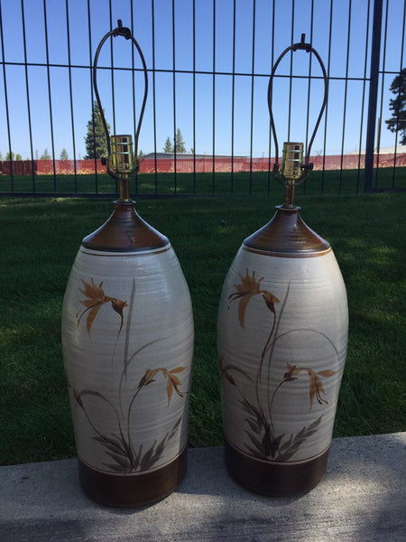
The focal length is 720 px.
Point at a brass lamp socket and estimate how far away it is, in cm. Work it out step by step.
Pixel: (122, 155)
Edge pixels: (120, 135), (124, 177)
Apparent size = √((124 − 120)² + (177 − 135)²) = 42 px
Real size ≈ 6.3 cm
Distance from the camera = focal length × real size ÷ apparent size = 720 × 6.3 ÷ 42 = 108.0 cm
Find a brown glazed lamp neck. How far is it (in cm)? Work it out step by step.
Pixel: (287, 235)
Edge pixels: (248, 237), (329, 244)
Apparent size = √((329 − 248)² + (244 − 237)²) = 81 px
Real size ≈ 12.4 cm
Distance from the camera = focal length × real size ÷ apparent size = 720 × 12.4 ÷ 81 = 110.2 cm
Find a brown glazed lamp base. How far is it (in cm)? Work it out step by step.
Pixel: (133, 484)
Edge pixels: (83, 490), (182, 479)
Apparent size = √((182 − 83)² + (490 − 479)²) = 100 px
Real size ≈ 15.8 cm
Distance from the camera = focal length × real size ÷ apparent size = 720 × 15.8 ÷ 100 = 113.8 cm
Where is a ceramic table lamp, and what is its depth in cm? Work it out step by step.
Pixel: (127, 346)
Edge pixels: (120, 24), (131, 505)
Apparent size = √((131 − 120)² + (505 − 24)²) = 481 px
Real size ≈ 71.5 cm
Distance from the camera = focal length × real size ÷ apparent size = 720 × 71.5 ÷ 481 = 107.0 cm
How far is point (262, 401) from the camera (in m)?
1.113
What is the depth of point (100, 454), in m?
1.124
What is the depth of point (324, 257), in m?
1.093
